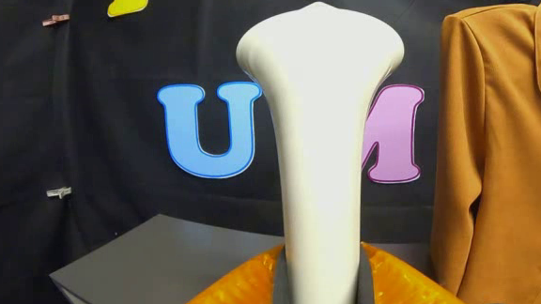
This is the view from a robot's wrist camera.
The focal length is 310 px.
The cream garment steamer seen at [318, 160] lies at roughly 12 centimeters from the camera.
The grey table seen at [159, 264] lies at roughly 44 centimeters from the camera.
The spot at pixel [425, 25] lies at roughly 70 centimeters from the camera.
